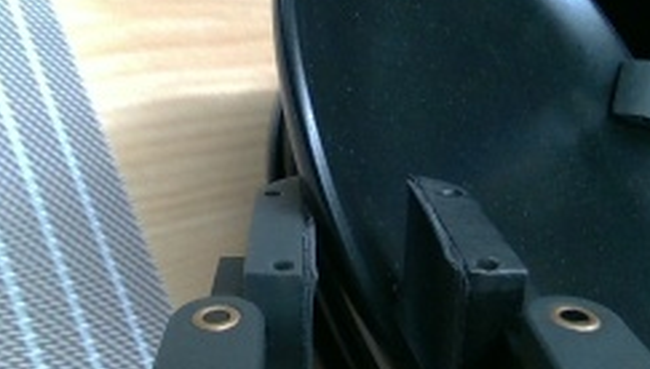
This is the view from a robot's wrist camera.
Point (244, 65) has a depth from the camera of 224 millimeters.
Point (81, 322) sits 143 millimeters from the camera.
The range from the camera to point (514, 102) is 208 millimeters.
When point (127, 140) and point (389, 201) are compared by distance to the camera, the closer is point (389, 201).
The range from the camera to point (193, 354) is 63 millimeters.
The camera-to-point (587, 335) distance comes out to 68 millimeters.
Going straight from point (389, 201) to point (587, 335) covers 79 millimeters.
